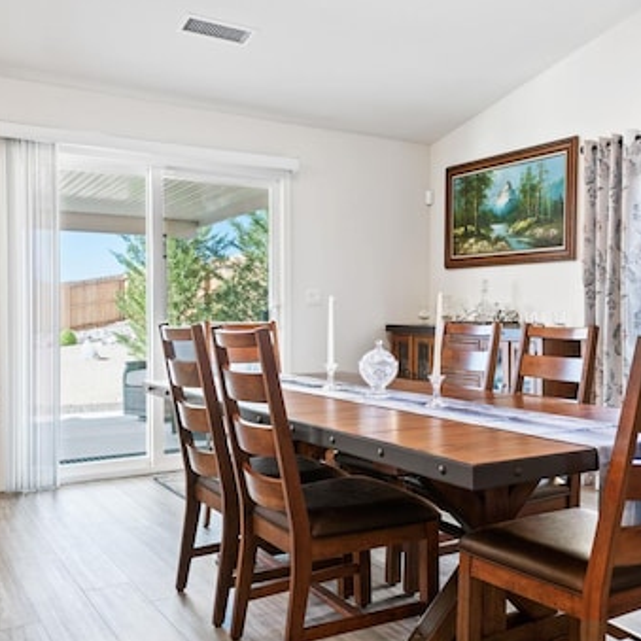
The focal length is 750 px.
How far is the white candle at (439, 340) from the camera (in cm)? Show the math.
Opposite edges: (442, 292), (436, 376)
True span ≈ 30.3 cm
Apparent span = √((442 − 436)² + (376 − 292)²) = 84 px
Depth = focal length × true span / apparent span = 750 × 30.3 / 84 = 270.5 cm
